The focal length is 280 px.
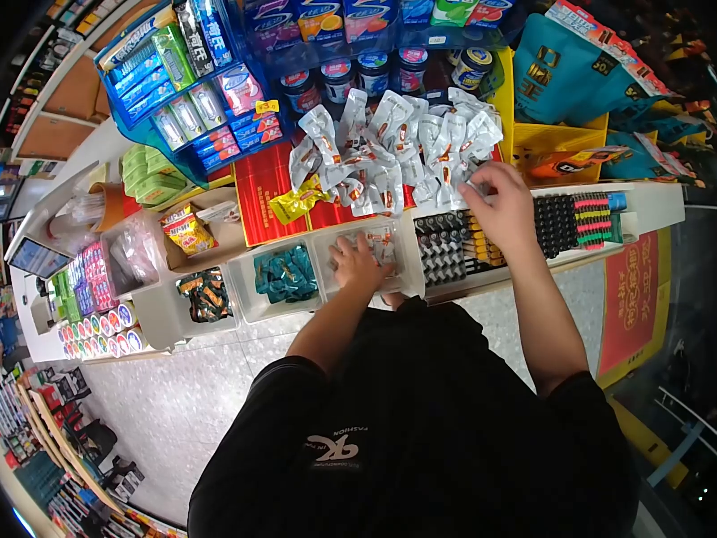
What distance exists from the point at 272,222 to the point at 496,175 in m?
0.33

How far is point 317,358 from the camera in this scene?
1.122ft

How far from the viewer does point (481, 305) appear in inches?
52.95

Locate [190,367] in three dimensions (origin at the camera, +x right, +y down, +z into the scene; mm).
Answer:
(-1064, 601, 1404)

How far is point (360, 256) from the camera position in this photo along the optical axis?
0.57 metres

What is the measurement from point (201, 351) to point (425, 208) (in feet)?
5.06

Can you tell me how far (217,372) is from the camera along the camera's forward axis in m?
1.45

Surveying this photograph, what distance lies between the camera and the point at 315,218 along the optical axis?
407mm

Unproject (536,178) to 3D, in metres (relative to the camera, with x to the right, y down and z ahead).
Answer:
(0.356, -0.187, 0.448)

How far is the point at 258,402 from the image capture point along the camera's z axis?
25.5 cm

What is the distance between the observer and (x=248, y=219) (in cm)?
40.8

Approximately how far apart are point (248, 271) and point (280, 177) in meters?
0.35

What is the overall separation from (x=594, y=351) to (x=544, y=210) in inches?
68.90

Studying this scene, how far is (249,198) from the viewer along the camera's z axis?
401 mm

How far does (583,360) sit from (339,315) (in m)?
0.37

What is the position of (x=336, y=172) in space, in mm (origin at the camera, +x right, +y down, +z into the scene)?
(-31, -135, 368)

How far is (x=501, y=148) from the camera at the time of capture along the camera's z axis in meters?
0.38
